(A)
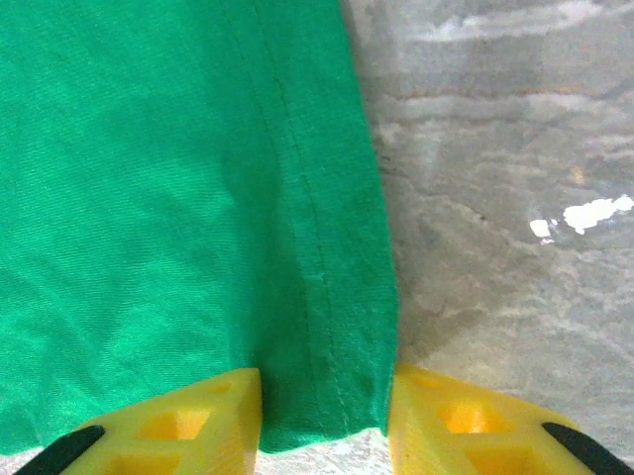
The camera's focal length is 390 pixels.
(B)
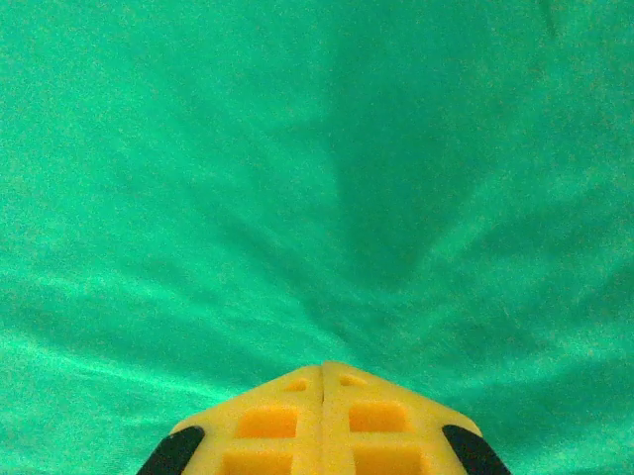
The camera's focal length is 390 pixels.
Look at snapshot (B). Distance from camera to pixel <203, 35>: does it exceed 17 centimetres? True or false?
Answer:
false
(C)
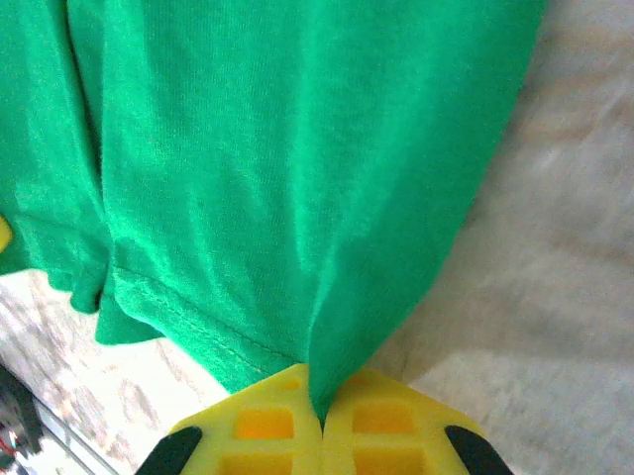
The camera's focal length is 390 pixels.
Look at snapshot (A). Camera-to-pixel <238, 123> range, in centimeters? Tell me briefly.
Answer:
7.7 centimetres, roughly.
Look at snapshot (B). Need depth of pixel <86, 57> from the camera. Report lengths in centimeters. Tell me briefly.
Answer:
That's 10.7 centimetres.
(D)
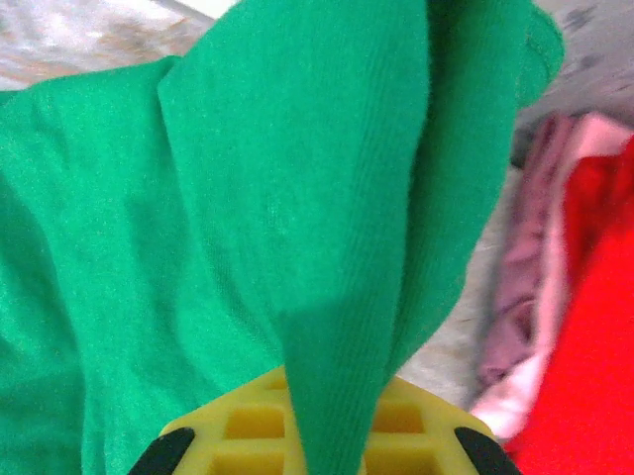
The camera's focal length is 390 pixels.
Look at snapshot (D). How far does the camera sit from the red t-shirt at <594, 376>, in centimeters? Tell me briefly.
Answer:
Looks like 19.8 centimetres.
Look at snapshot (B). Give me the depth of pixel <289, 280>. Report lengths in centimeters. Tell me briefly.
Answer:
10.3 centimetres.
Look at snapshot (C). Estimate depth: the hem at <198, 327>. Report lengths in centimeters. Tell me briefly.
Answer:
The camera is 11.9 centimetres from the hem at <198, 327>.
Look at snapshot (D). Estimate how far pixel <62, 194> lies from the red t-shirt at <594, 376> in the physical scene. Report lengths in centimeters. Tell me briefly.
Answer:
27.4 centimetres or so.
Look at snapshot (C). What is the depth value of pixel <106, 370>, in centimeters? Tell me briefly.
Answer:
It's about 20.1 centimetres away.
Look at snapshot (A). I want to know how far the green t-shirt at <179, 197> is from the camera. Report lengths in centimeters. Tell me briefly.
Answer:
Close to 8.8 centimetres.
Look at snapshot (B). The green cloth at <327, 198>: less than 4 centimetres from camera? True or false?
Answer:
false
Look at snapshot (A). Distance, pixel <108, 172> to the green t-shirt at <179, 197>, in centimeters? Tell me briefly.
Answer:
It comes to 1.9 centimetres.
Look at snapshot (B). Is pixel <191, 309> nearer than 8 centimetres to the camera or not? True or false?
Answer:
false
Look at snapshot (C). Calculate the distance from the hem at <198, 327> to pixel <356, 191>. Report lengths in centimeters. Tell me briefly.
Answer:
~7.1 centimetres
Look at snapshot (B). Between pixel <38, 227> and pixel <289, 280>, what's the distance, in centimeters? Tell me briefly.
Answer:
8.9 centimetres or so.
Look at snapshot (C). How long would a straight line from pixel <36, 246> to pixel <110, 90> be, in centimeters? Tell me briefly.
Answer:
roughly 11.1 centimetres
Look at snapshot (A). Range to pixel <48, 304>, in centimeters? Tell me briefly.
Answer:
It's roughly 11.7 centimetres from the lens.
